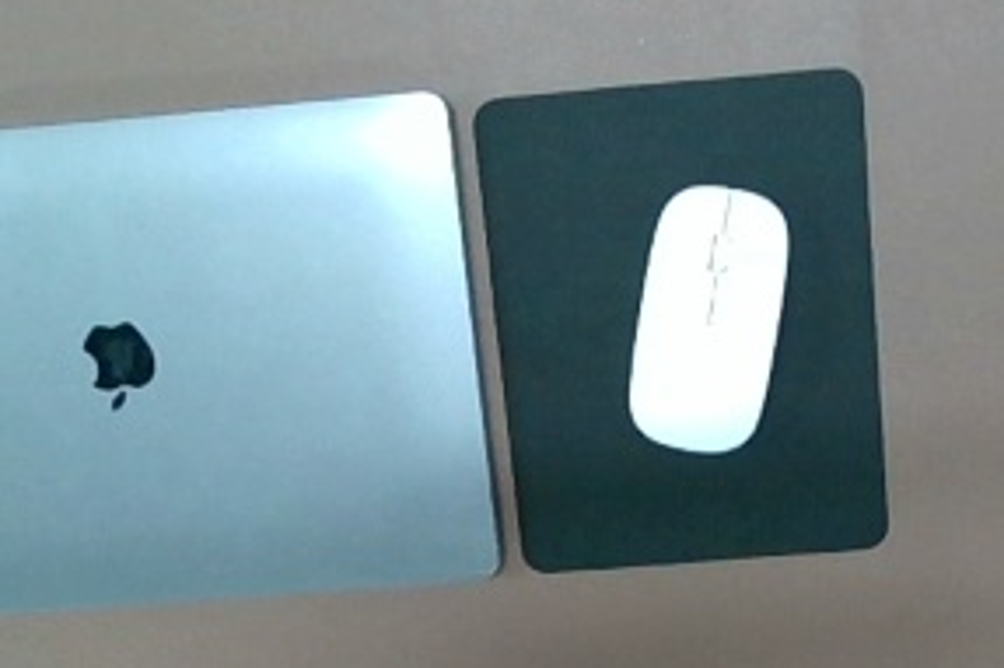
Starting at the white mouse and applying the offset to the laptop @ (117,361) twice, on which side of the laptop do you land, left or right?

left

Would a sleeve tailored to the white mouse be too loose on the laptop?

no

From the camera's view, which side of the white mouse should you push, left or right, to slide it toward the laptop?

right

